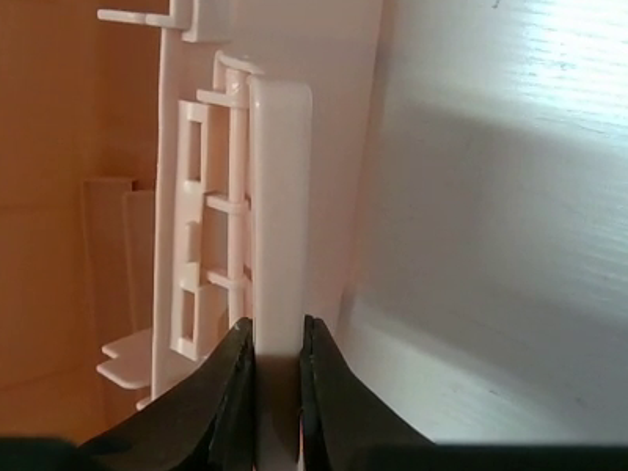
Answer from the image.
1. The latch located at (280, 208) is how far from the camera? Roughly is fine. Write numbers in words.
five inches
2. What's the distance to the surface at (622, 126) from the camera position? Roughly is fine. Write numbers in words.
seven inches
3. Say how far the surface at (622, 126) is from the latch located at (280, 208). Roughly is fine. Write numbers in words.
five inches
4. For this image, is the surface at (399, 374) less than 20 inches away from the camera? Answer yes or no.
yes
